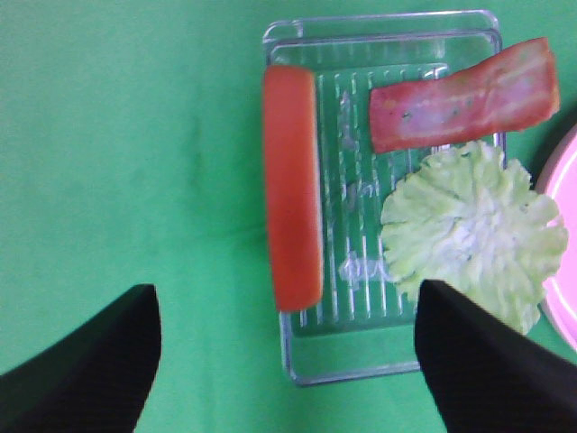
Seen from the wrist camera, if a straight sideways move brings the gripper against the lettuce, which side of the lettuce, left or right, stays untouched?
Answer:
right
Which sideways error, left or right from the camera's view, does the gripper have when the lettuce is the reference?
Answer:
left
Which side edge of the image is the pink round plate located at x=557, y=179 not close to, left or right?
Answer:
left
